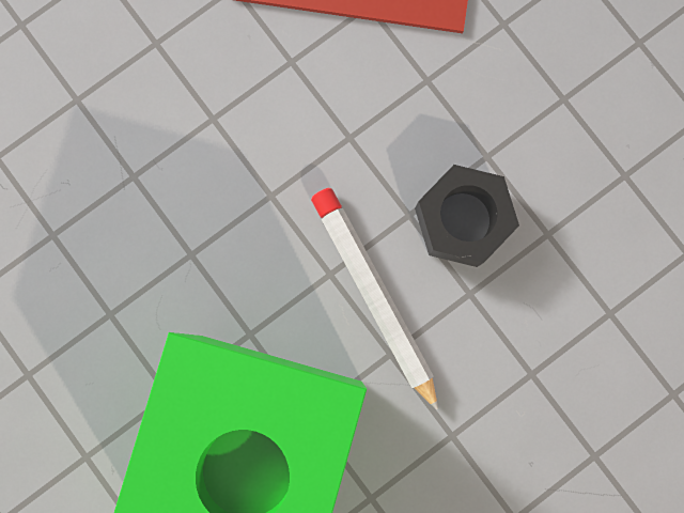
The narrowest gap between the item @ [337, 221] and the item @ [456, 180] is 2.4 centimetres.
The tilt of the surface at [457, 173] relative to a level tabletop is 0 degrees.
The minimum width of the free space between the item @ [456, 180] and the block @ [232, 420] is 6.4 centimetres.
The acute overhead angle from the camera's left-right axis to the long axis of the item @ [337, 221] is 62 degrees.
